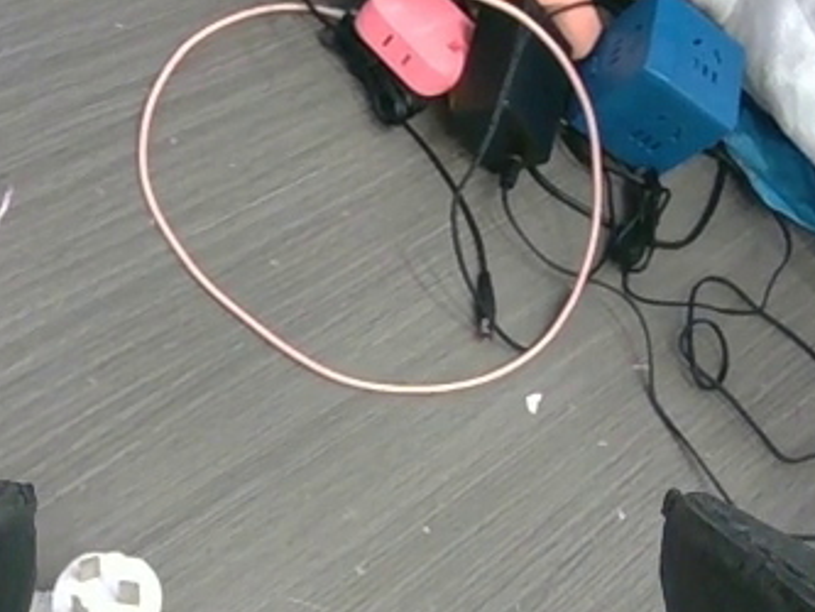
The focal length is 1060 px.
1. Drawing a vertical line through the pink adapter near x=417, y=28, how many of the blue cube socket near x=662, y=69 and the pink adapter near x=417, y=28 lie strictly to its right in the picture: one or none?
one
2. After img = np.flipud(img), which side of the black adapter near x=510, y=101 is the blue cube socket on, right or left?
right
